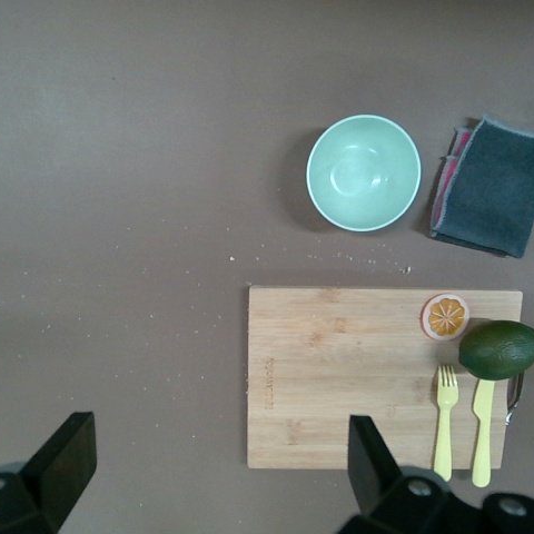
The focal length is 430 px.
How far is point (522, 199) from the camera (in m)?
0.489
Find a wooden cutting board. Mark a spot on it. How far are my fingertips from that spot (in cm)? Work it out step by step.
Where the fingertips would meet: pixel (225, 425), depth: about 16.4 cm
Wooden cutting board: pixel (385, 374), depth: about 52.8 cm
Forward = object depth - fingertip depth = 52.8 - 16.4 = 36.4 cm
Right of the fingertips: about 17.2 cm
Down from the fingertips: about 7.0 cm
Distance = sqrt(forward^2 + right^2 + down^2) = sqrt(36.4^2 + 17.2^2 + 7.0^2) = 40.9 cm
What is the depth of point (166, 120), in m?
0.493
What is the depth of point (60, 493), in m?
0.122
